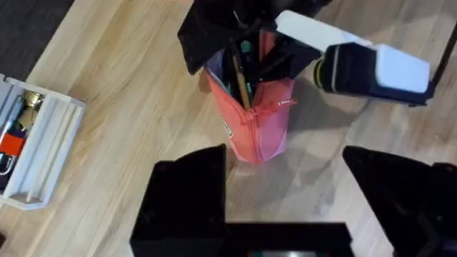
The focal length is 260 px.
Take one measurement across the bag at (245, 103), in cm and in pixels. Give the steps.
Real size ≈ 10.9 cm
Opposite edges: (221, 113), (292, 87)
Apparent size = √((292 − 221)² + (113 − 87)²) = 76 px
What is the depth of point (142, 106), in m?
0.44
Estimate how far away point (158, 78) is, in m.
0.45
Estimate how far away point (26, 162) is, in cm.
40.9
